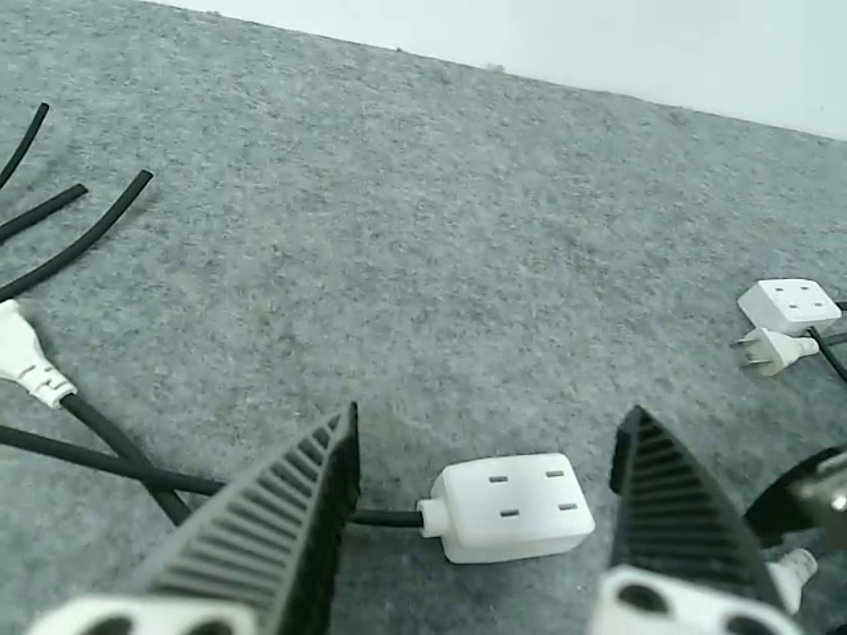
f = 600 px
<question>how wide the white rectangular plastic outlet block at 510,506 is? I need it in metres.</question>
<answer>Best guess: 0.032 metres.</answer>
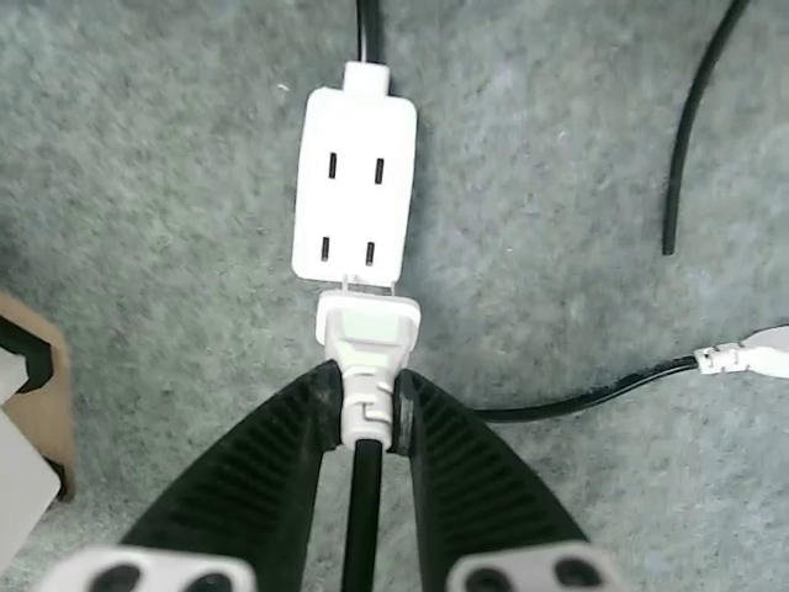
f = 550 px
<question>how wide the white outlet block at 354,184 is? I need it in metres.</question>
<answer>Best guess: 0.029 metres.</answer>
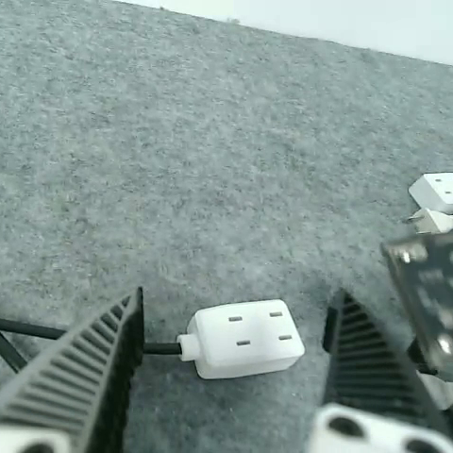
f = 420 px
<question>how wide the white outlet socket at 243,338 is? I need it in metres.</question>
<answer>Best guess: 0.032 metres.</answer>
